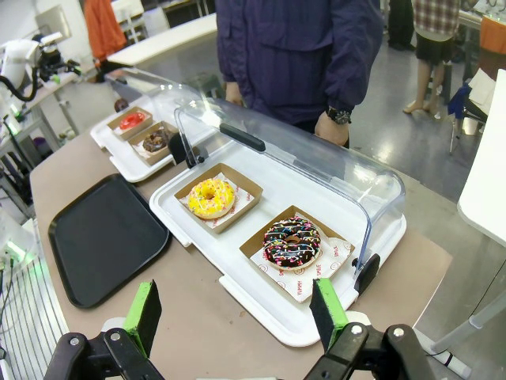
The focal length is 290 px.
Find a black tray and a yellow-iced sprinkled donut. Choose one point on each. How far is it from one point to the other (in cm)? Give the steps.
Black tray: at (106, 235), depth ≈ 58.0 cm
Yellow-iced sprinkled donut: at (211, 198), depth ≈ 56.6 cm
Gap across the image ≈ 26.0 cm
Depth gap = 58.0 − 56.6 = 1.4 cm
Distance = √(gap across the image² + depth gap²) = √(26.0² + 1.4²) = 26.0 cm
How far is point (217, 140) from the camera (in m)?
0.649
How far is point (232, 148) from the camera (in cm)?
69.1
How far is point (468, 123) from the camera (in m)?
1.874
